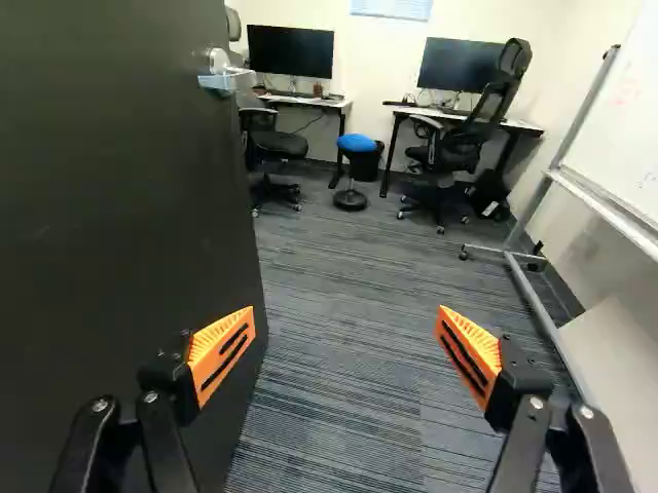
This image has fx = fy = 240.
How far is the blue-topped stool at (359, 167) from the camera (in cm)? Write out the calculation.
Physical size ≈ 60.2 cm
Opposite edges: (357, 209), (361, 134)
Apparent size = sqrt((361 - 357)^2 + (209 - 134)^2) = 75 px
Depth = focal length * physical size / apparent size = 240 * 60.2 / 75 = 192.6 cm
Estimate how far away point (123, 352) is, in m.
0.30
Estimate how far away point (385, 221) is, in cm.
211.6
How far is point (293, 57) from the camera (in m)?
2.29
